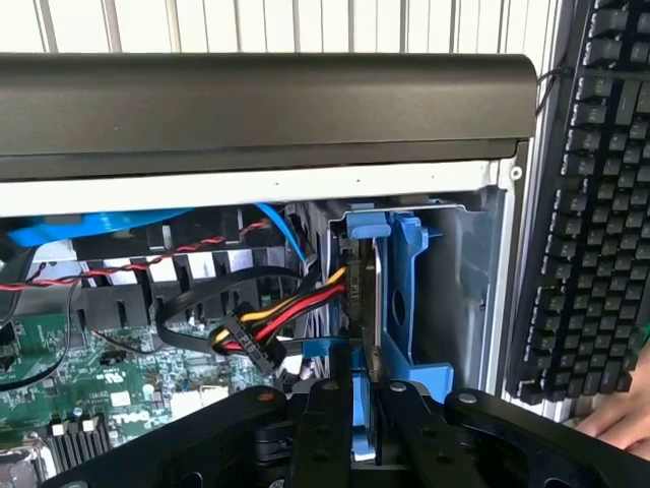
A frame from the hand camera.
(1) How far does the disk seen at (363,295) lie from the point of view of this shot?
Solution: ~176 mm
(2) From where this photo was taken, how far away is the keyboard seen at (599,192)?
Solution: ~319 mm
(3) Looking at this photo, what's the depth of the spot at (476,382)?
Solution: ~188 mm
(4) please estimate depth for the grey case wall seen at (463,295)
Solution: ~201 mm
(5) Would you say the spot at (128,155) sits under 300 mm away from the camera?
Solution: Yes
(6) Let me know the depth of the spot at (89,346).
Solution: ~297 mm
